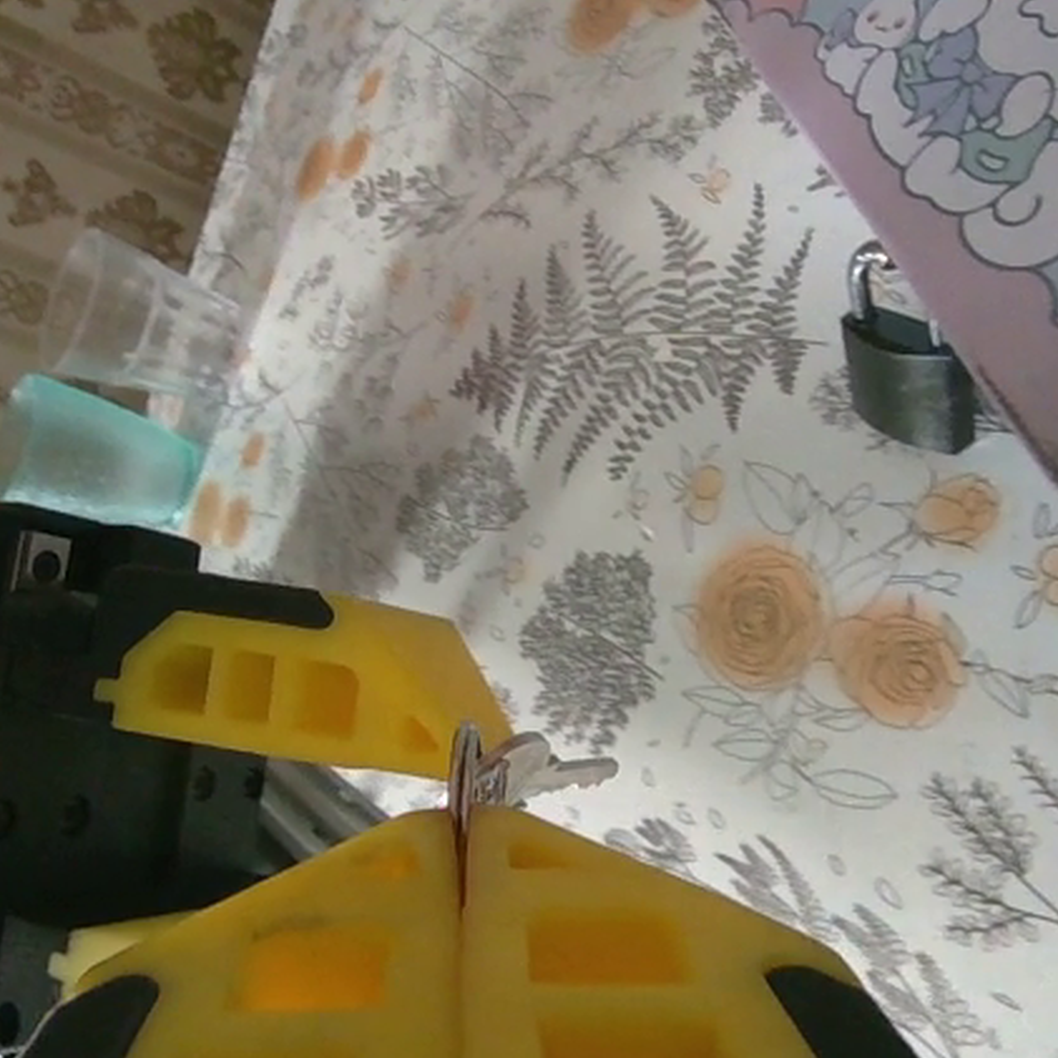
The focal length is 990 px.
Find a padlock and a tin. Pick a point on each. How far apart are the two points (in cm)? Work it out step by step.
Padlock: at (903, 378), depth ≈ 21.9 cm
Tin: at (1044, 192), depth ≈ 15.6 cm
Gap across the image ≈ 2.4 cm
Depth gap = 21.9 − 15.6 = 6.3 cm
Distance = √(gap across the image² + depth gap²) = √(2.4² + 6.3²) = 6.7 cm
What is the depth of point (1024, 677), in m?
0.208
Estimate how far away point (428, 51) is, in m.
0.480
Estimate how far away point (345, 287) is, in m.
0.486
